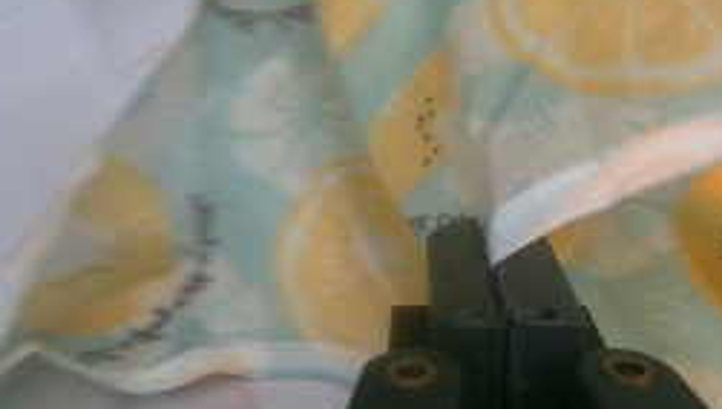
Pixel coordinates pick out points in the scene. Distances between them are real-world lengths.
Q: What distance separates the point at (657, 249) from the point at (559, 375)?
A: 2.9 inches
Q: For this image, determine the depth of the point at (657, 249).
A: 5.3 inches
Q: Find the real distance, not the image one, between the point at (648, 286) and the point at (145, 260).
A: 4.5 inches
